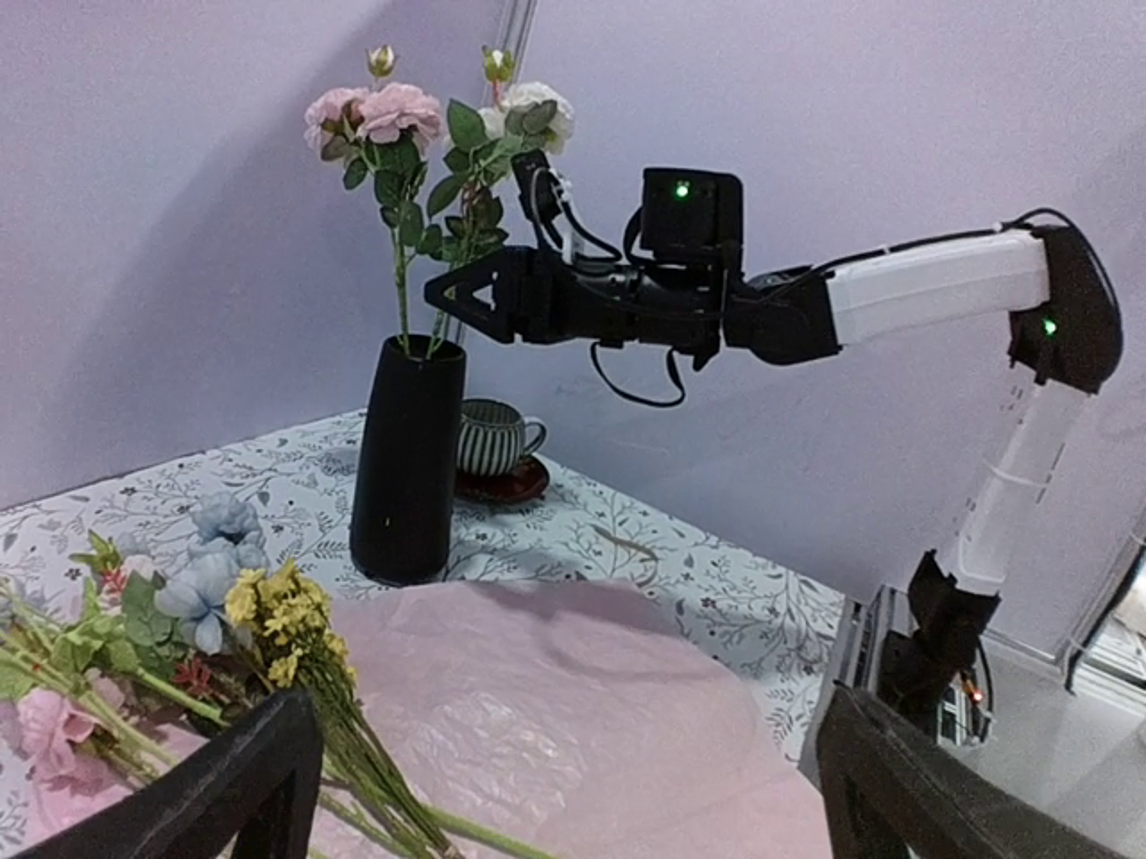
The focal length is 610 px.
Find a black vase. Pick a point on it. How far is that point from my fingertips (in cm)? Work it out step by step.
Where the fingertips would meet: pixel (569, 730), depth ~ 9.4 cm
Black vase: pixel (403, 493), depth ~ 49.8 cm
Ahead = object depth - fingertip depth = 49.8 - 9.4 = 40.4 cm
Right of the fingertips ~ -13.8 cm
Down from the fingertips ~ 0.8 cm
Total distance = sqrt(ahead**2 + right**2 + down**2) = sqrt(40.4**2 + (-13.8)**2 + 0.8**2) = 42.7 cm
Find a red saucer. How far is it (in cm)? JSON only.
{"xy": [514, 487], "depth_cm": 72.2}
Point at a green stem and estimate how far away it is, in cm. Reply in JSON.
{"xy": [462, 827], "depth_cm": 30.7}
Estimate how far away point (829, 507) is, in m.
0.732
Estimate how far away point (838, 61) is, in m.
0.595
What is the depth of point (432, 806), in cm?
32.2
